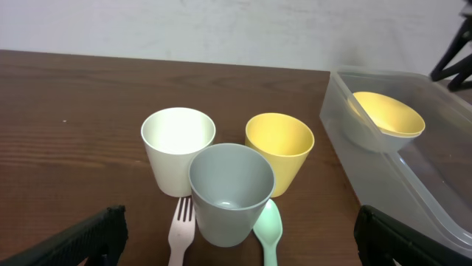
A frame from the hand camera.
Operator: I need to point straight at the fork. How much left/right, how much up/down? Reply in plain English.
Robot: Needs 2.3 in to the left and 5.0 in down to point at the fork.
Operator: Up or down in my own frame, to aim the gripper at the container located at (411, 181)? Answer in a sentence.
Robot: To aim directly at the container located at (411, 181), the end effector must shift, in its own frame, down.
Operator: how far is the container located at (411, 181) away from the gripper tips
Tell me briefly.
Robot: Approximately 7.8 in.
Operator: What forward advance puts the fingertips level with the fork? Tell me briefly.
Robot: About 4.4 in along the axis.
